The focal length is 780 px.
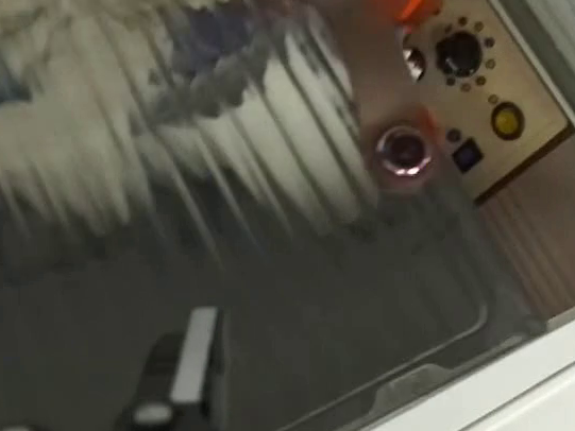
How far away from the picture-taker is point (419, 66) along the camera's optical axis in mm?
505

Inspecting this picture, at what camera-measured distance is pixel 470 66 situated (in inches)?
18.86

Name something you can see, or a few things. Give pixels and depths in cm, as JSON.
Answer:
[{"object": "knobbed box", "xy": [484, 91], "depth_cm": 47.8}]

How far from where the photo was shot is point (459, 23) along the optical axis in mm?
477

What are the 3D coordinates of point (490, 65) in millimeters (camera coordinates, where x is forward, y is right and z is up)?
(469, 121, 90)

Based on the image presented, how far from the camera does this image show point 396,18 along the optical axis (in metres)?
0.477

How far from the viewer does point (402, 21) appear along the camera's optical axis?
18.95 inches

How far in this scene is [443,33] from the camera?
48.8 centimetres

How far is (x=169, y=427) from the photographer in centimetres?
11.2

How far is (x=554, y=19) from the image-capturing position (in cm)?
43.2

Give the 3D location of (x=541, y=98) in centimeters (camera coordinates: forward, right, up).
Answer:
(45.0, 14.6, 6.7)
